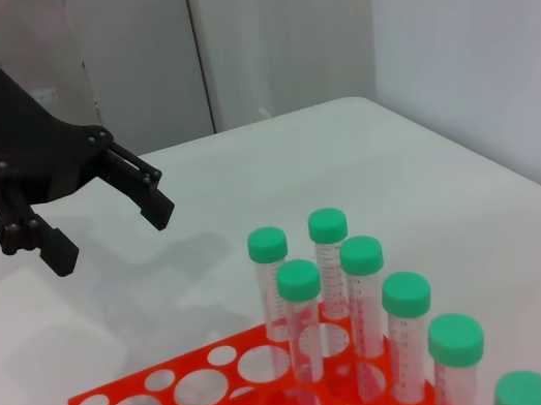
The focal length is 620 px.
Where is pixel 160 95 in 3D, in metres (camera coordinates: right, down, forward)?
(-0.407, -0.398, 2.316)

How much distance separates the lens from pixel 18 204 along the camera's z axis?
0.356m

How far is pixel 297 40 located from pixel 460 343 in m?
1.220

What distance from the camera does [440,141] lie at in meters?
0.707

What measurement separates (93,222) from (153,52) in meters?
1.696

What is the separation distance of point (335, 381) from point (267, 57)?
1.345m

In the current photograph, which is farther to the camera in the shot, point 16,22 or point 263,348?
point 16,22

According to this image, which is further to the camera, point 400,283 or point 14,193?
point 14,193

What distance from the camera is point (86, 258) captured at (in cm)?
58.6

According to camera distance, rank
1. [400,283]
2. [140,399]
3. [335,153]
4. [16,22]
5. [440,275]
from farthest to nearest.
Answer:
[16,22] → [335,153] → [440,275] → [140,399] → [400,283]

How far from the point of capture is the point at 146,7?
2.142 metres

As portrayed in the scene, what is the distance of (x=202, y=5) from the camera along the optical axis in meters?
2.003

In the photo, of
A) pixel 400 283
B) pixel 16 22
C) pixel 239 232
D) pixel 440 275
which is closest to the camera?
pixel 400 283

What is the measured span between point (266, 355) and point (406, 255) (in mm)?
203

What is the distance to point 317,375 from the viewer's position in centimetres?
34.4

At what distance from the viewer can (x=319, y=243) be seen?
351 mm

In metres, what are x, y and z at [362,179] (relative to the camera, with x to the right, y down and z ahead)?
(0.096, -0.024, 0.654)

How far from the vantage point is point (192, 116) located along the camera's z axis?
239.3 cm

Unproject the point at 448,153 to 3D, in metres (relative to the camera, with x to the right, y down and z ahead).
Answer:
(0.190, -0.053, 0.677)

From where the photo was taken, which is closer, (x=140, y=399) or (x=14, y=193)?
(x=14, y=193)

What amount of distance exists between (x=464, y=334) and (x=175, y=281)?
1.060 feet

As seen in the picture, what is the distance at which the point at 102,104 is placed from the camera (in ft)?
7.437

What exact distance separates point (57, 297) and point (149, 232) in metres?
0.111
